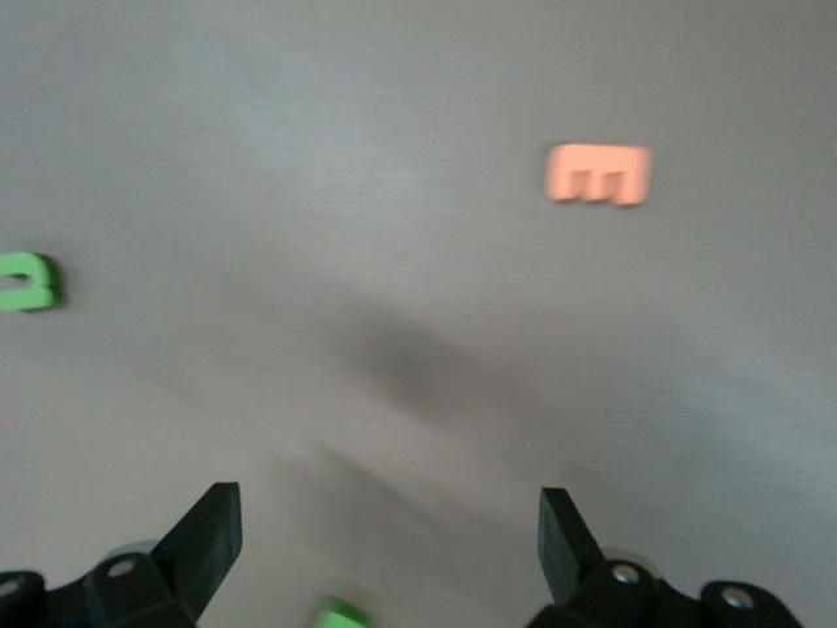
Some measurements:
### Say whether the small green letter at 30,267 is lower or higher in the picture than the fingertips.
Higher.

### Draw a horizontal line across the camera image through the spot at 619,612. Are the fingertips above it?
Yes.

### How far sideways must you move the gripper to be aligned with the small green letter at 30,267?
Left by 15.7 cm.

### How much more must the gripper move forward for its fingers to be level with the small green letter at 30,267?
5.7 cm.

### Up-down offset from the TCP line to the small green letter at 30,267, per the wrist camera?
Up by 8.0 cm.

